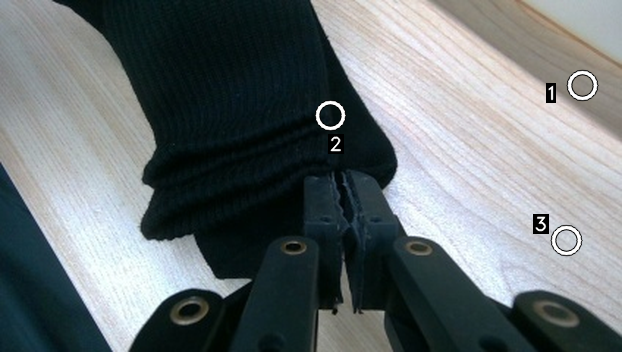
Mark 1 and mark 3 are 6.3 cm apart.
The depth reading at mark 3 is 11.5 cm.
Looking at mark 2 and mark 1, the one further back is mark 1.
